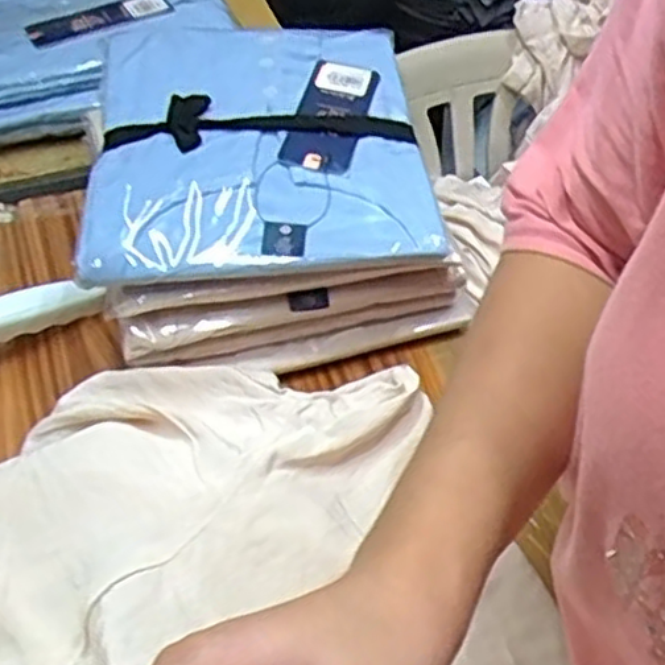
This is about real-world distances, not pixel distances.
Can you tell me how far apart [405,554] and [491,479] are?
0.044 meters

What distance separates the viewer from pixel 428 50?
3.386ft

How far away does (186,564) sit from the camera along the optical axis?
17.28 inches

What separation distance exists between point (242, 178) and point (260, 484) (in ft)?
0.618

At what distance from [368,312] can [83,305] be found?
19.0 cm

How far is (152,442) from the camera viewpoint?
49.9cm

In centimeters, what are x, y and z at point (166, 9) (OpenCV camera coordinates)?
(-14.4, -28.4, 78.3)

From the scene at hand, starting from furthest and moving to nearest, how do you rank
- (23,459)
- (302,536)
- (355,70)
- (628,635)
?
(355,70)
(23,459)
(302,536)
(628,635)

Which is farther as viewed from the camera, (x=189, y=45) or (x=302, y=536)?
(x=189, y=45)

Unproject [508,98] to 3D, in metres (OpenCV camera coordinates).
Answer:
(0.231, -0.306, 1.114)

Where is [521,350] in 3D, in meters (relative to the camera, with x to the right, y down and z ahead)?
(0.075, 0.007, 0.336)

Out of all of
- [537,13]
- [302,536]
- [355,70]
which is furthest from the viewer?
[537,13]

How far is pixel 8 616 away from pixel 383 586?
0.259 meters

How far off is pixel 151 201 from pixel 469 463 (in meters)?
0.304

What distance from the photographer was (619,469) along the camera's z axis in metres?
0.247

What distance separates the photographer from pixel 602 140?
1.056ft

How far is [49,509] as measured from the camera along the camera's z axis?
46.8 cm

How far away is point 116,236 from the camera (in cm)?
51.3

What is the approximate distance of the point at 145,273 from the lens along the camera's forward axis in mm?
504

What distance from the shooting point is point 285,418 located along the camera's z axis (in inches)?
20.07

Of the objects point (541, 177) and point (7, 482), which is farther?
point (7, 482)

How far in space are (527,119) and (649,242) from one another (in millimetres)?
1055

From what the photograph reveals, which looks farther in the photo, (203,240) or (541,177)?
(203,240)
